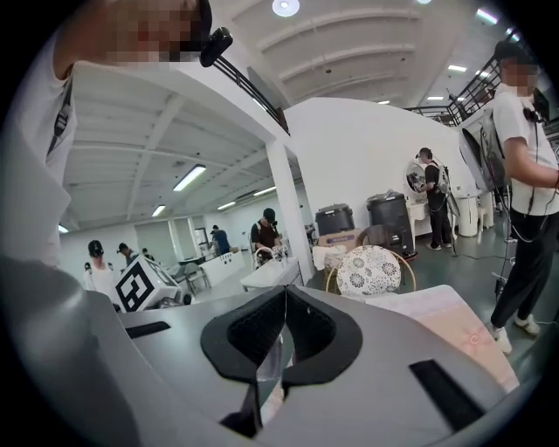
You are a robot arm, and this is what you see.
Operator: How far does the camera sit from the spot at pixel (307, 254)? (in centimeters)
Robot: 208.5 centimeters
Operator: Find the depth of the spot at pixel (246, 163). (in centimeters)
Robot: 281.0 centimeters
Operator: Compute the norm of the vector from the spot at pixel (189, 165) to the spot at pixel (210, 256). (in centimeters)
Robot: 373.9 centimeters
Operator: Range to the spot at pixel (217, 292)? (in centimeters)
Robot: 282.8 centimeters
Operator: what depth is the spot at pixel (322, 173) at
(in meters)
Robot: 2.565 meters
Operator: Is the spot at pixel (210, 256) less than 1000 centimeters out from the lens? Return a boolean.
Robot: True
